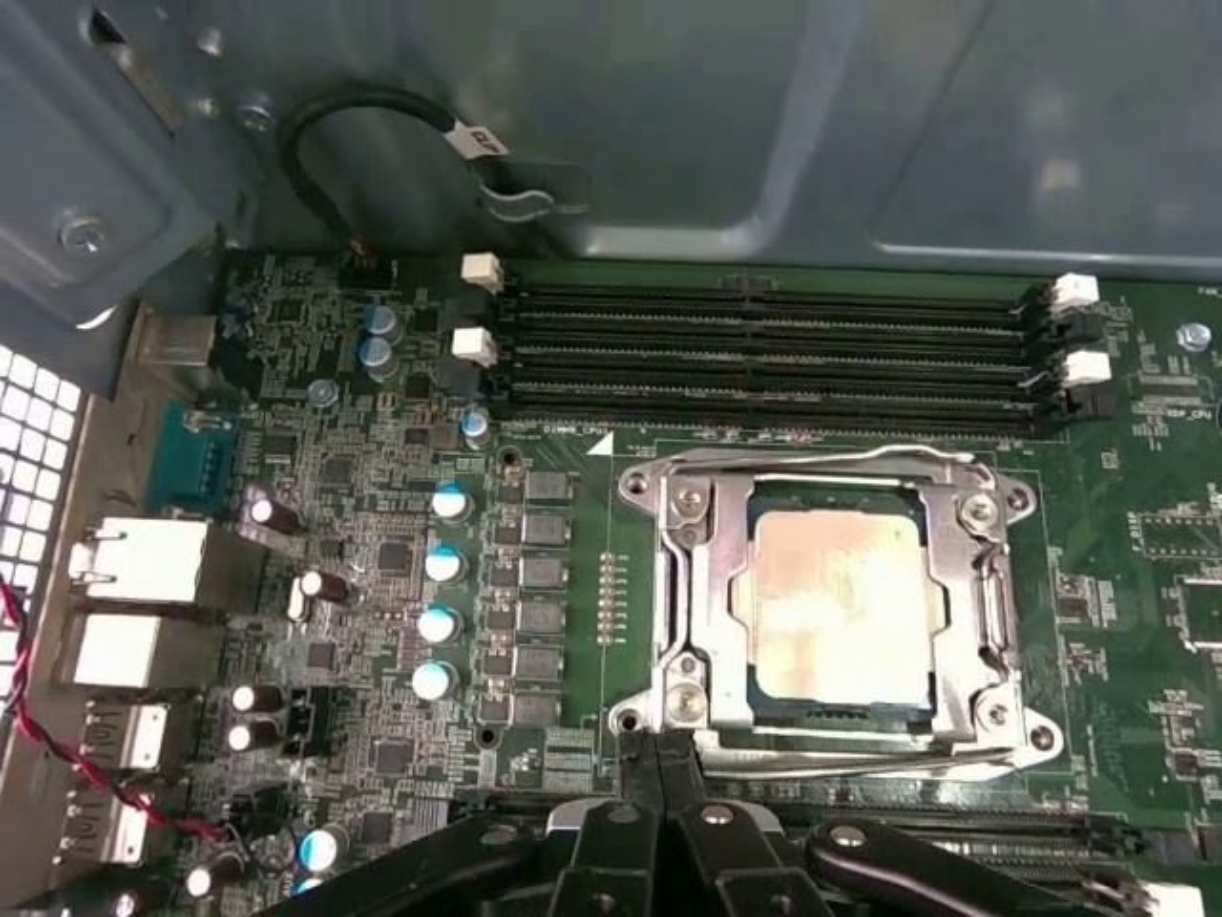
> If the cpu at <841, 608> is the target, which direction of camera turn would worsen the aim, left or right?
Left.
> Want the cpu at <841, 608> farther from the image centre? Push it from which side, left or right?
Left.
